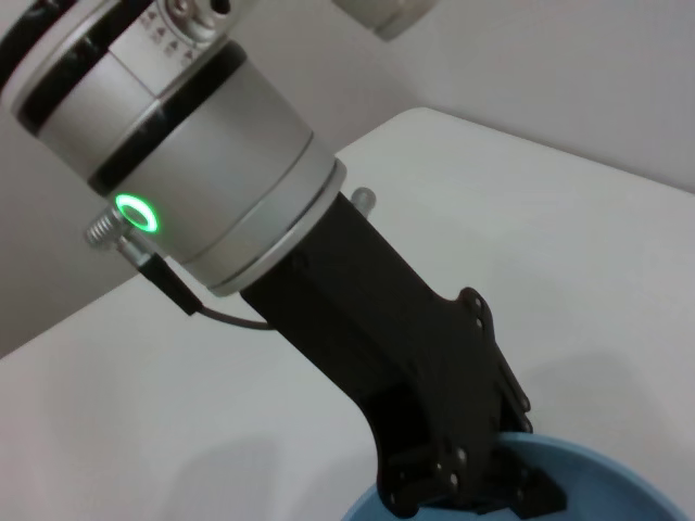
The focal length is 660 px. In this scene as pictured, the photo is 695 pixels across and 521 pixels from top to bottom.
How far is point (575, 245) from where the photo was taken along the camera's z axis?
522 millimetres

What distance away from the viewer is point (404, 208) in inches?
25.52

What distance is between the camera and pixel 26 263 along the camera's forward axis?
88.0 centimetres

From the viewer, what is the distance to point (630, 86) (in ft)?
1.659

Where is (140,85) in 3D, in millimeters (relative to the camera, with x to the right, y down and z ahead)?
(-69, -57, 213)

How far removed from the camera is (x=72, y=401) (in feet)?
1.933

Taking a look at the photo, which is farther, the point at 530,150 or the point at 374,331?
the point at 530,150

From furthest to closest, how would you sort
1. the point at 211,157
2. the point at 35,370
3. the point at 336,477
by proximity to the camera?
the point at 35,370 → the point at 336,477 → the point at 211,157

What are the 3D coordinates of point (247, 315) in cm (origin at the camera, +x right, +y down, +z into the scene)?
(-9.9, 4.9, 60.1)

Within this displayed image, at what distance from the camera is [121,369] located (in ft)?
1.972

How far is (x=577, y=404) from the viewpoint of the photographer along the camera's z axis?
40.9cm

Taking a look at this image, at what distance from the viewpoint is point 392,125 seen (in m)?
0.801

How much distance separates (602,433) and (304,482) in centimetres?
18.8

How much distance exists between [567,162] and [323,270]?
43.7cm

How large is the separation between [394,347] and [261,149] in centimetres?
9.2

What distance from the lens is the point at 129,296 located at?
69.7 centimetres

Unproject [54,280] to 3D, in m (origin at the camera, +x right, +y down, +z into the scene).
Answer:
(-0.410, 0.025, 0.907)

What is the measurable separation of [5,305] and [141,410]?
474 mm

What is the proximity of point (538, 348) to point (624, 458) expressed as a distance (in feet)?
0.327

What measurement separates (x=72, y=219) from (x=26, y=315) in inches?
6.57

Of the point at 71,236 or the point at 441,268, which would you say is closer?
the point at 441,268

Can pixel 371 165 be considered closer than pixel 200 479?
No

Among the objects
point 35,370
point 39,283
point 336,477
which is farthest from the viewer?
point 39,283
